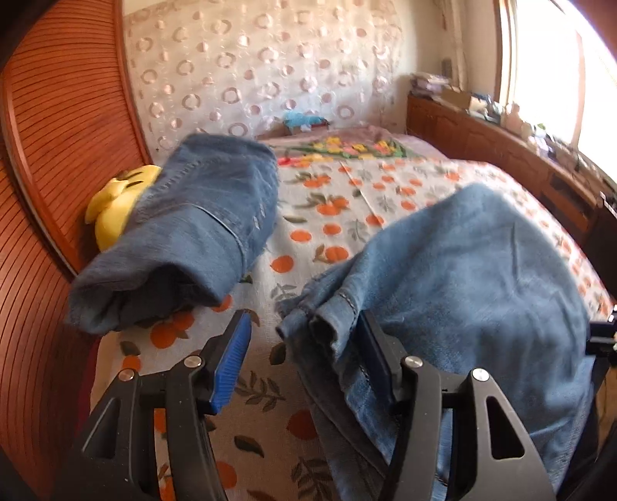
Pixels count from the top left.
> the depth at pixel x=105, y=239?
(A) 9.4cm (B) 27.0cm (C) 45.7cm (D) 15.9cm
(C)
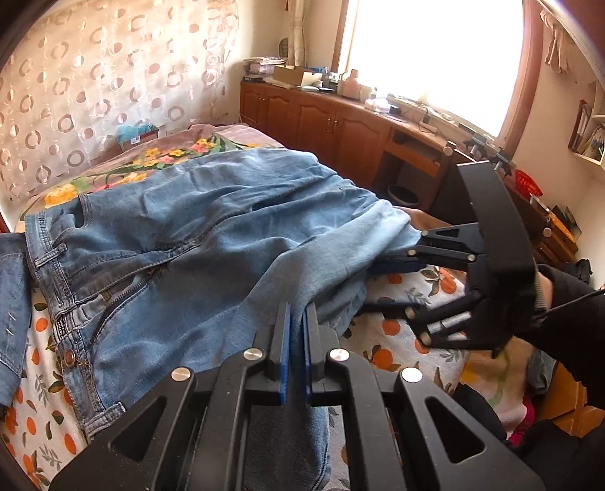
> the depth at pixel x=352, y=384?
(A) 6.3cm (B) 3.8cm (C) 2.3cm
(A)
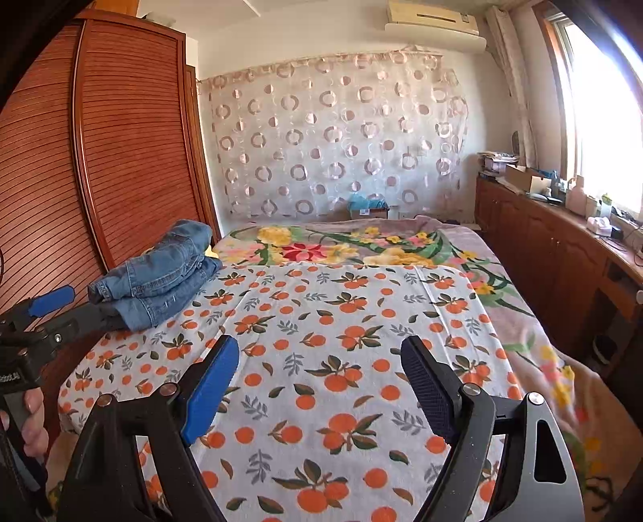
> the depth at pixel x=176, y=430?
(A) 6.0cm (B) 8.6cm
(A)
